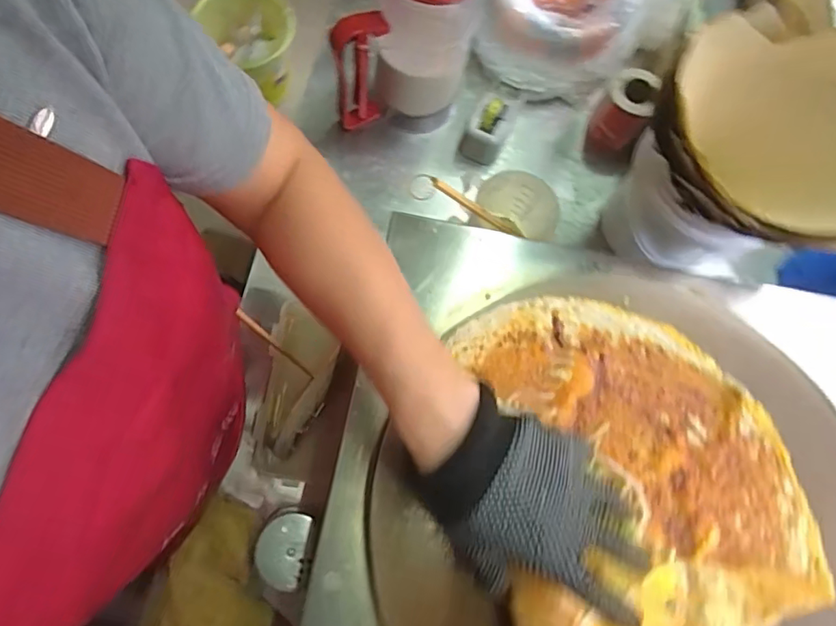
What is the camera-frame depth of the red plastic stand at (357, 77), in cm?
67.4
